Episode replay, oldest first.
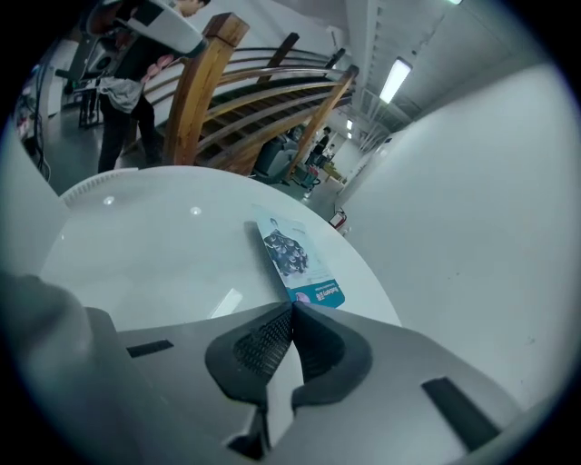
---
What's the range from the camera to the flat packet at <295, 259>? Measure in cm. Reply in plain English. The flat packet at <295, 259> is at a depth of 18.1cm.
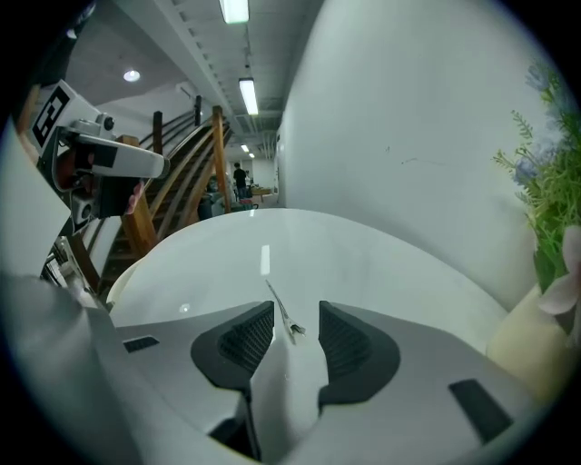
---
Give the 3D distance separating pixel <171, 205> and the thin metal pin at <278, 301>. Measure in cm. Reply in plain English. Between pixel <171, 205> and the thin metal pin at <278, 301>, the distance is 149.4cm.
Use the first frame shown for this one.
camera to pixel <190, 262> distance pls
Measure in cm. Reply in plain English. The distance from the camera to pixel <190, 262> comes out to 11.2cm.
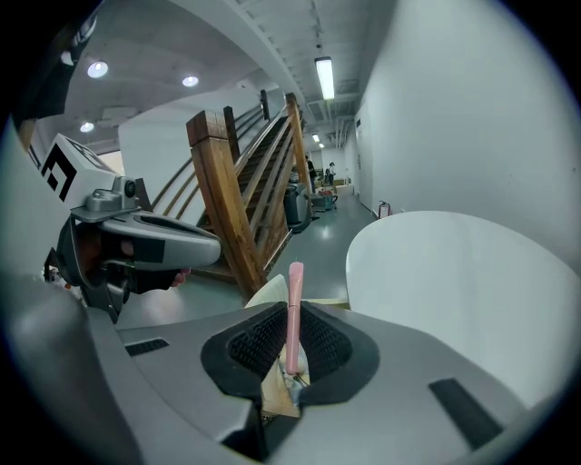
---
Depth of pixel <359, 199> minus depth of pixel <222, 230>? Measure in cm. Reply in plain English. How much farther pixel <359, 199> is than pixel <222, 230> from the camera: 265.7cm.
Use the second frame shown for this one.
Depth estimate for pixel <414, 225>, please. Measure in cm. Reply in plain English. The camera sees pixel <414, 225> at a depth of 26.3cm.
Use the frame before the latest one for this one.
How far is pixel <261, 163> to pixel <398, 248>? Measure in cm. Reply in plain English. Pixel <398, 248> lies at a distance from pixel <261, 163> of about 439.3cm.
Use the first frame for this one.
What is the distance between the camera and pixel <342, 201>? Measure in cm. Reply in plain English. Seen from the camera, pixel <342, 201> lies at a depth of 264.0cm.
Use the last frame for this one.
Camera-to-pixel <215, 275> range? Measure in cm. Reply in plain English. Pixel <215, 275> has a depth from the camera of 130.4cm.
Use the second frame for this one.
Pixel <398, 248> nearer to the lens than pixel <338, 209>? yep
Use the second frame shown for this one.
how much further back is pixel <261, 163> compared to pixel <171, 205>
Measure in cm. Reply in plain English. Along the optical axis, pixel <261, 163> is offset behind pixel <171, 205> by 282.1cm.
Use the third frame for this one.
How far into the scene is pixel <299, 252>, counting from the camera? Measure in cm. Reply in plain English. The camera is separated from pixel <299, 252> by 173.1cm.
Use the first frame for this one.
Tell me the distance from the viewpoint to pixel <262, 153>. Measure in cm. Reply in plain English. From the look of it, pixel <262, 153> is 169.4cm from the camera.
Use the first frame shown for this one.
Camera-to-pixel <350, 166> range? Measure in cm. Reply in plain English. Pixel <350, 166> sits 371.4cm from the camera.
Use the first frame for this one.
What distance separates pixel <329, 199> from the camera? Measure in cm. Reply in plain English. Pixel <329, 199> lies at roughly 349.2cm from the camera.
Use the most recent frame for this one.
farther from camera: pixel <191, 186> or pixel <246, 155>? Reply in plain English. Checking pixel <191, 186> against pixel <246, 155>, the farther from the camera turns out to be pixel <191, 186>.
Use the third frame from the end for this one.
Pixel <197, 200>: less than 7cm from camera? nope
